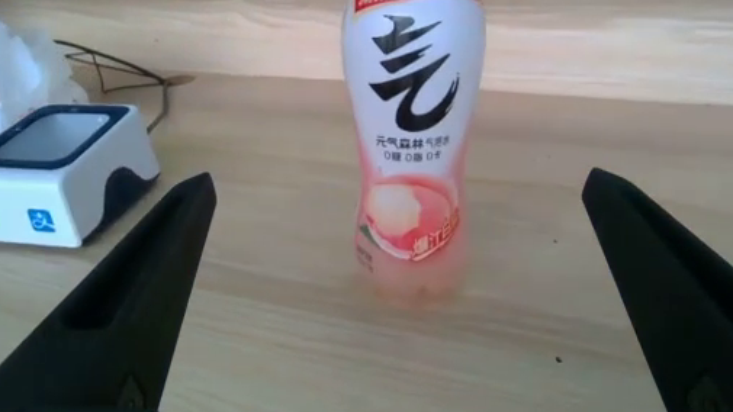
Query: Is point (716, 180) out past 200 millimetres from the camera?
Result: Yes.
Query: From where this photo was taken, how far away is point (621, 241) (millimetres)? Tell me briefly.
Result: The camera sees point (621, 241) at a depth of 102 millimetres.
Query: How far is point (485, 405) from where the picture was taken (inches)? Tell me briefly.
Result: From the lens, point (485, 405) is about 8.9 inches away.
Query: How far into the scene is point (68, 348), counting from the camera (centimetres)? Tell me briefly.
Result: Point (68, 348) has a depth from the camera of 7.1 centimetres.
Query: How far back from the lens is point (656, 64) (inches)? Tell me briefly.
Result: The camera is separated from point (656, 64) by 18.8 inches.
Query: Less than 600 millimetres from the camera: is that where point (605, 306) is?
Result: Yes.
